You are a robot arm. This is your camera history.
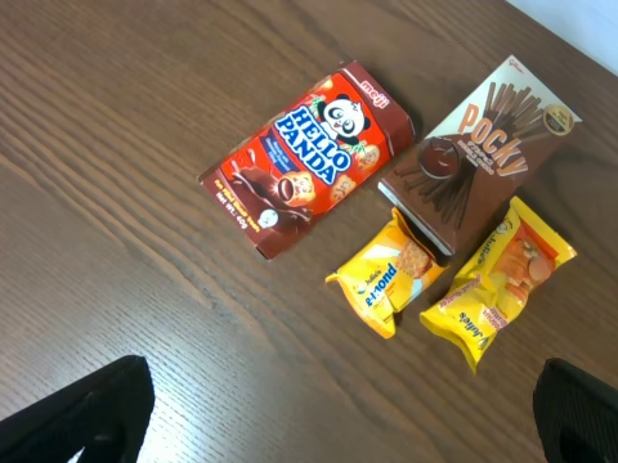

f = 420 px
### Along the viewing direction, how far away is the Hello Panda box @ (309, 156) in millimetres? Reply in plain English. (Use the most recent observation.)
In camera coordinates, the Hello Panda box @ (309, 156) has a depth of 287 millimeters.

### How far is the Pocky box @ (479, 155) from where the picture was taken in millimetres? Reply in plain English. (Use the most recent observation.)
Looking through the camera, the Pocky box @ (479, 155) is about 300 millimeters away.

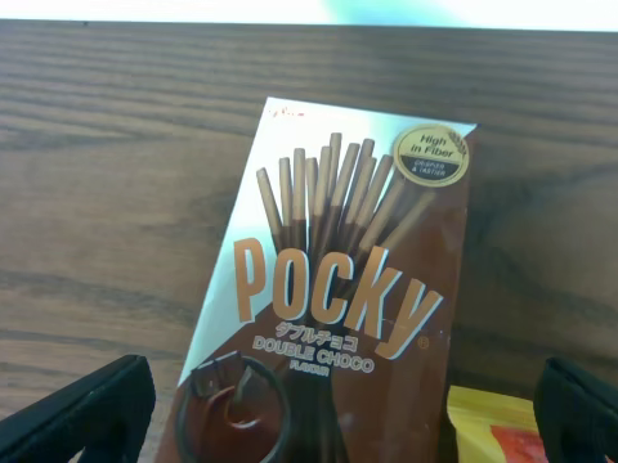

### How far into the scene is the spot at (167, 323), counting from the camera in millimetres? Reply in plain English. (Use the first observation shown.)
Seen from the camera, the spot at (167, 323) lies at a depth of 315 millimeters.

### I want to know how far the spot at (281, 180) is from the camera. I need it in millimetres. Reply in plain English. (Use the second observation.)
The range from the camera to the spot at (281, 180) is 140 millimeters.

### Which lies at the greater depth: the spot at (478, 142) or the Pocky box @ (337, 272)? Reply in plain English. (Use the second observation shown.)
Of the spot at (478, 142) and the Pocky box @ (337, 272), the more distant from the viewpoint is the spot at (478, 142).

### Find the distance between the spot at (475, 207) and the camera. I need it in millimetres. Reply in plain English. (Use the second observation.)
The range from the camera to the spot at (475, 207) is 158 millimeters.

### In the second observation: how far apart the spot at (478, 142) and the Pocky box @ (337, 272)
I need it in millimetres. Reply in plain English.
Measured in 3D, the distance from the spot at (478, 142) to the Pocky box @ (337, 272) is 89 millimeters.

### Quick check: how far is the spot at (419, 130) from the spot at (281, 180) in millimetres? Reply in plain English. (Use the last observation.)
Between the spot at (419, 130) and the spot at (281, 180), the distance is 50 millimeters.

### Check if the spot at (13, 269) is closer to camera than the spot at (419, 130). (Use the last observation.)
Nope

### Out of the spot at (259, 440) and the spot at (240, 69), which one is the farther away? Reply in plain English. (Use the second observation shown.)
Of the two, the spot at (259, 440) and the spot at (240, 69), the farther is the spot at (240, 69).

